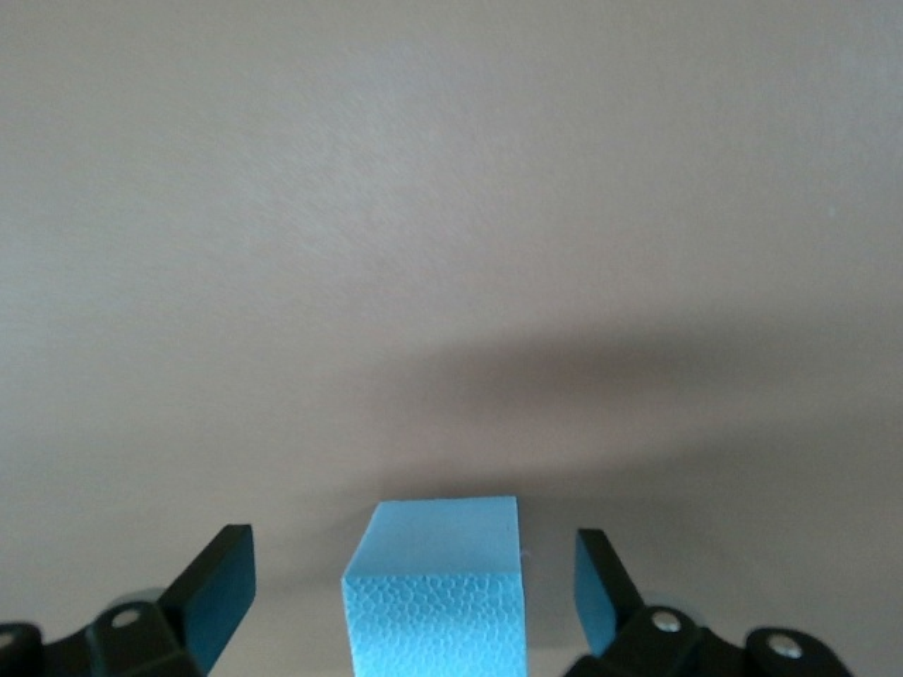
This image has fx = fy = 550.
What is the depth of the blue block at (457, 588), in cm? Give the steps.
Physical size ~ 5.6 cm
Opposite edges: (343, 593), (521, 586)
Apparent size = sqrt((521 - 343)**2 + (593 - 586)**2) = 178 px
Distance = focal length * physical size / apparent size = 550 * 5.6 / 178 = 17.3 cm
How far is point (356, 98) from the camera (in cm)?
22.0
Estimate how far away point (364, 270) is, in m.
0.228
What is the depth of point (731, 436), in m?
0.226
